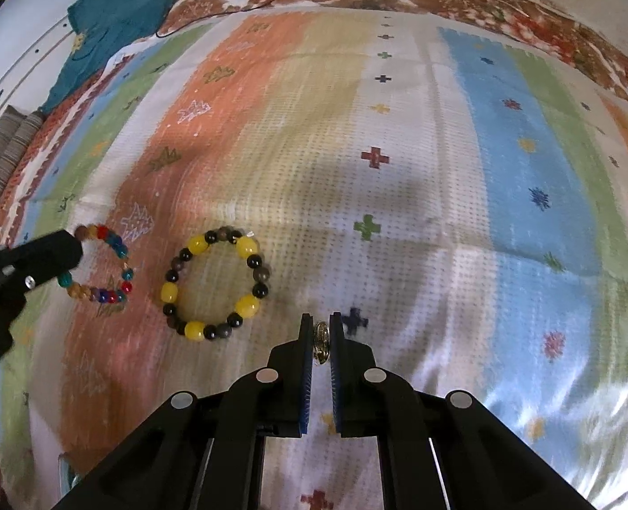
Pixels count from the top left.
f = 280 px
Guess how far the spot at pixel [254, 31] is from the lens. (in centimetres) Answer in a sentence.
The depth is 30.4 cm.
Between the spot at pixel [305, 358] and the spot at pixel [475, 269], what's the distance? (in centimetres) Tell me briefly.
Straight line: 12.0 cm.
how far past the spot at pixel [305, 358] is the spot at pixel [305, 52], depth-wise
(in centimetres) Tell me briefly.
Approximately 17.2 cm.
What distance separates the spot at pixel [358, 97] from the spot at pixel [254, 31]? (in centimetres) Tell me briefly.
Around 25.1 cm, point to point.
depth from camera for the spot at pixel [475, 269]
(in centimetres) Tell me briefly.
About 14.7 cm from the camera.
Less than 40 cm between the lens and the spot at pixel [334, 214]? True or false?
True
How far away does the spot at pixel [351, 422] sit from the point where this was shot? (in centimetres) Tell me briefly.
Somewhere near 6.4 cm.
camera to the spot at pixel [358, 97] distance pls
(in centimetres) Answer in a sentence.
That's 21.5 cm.
